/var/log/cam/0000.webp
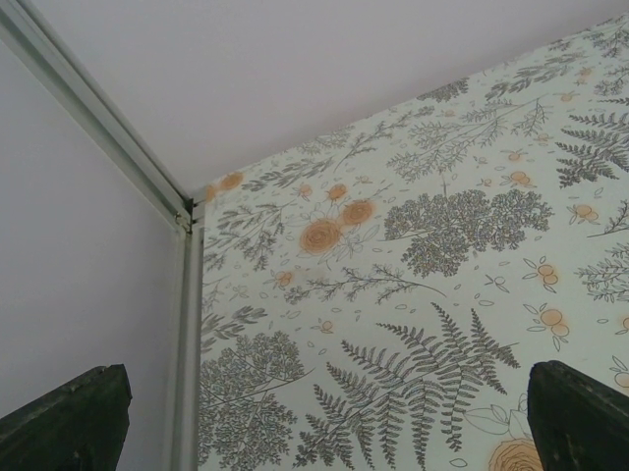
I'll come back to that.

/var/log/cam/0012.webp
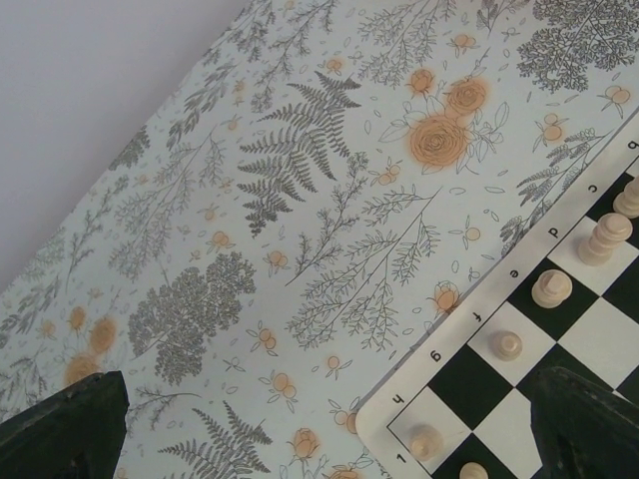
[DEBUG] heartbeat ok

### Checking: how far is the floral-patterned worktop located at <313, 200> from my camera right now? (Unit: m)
approx. 0.348 meters

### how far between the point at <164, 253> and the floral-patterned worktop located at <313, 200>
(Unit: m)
approx. 0.147 meters

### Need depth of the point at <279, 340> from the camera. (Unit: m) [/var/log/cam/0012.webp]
approx. 0.325 meters

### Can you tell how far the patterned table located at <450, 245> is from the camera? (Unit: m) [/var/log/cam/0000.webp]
approx. 0.336 meters

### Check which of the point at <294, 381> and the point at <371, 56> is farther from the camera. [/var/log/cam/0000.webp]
the point at <371, 56>

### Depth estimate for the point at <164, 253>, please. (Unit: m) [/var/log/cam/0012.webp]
approx. 0.387 meters

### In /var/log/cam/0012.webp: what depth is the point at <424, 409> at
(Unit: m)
approx. 0.275 meters

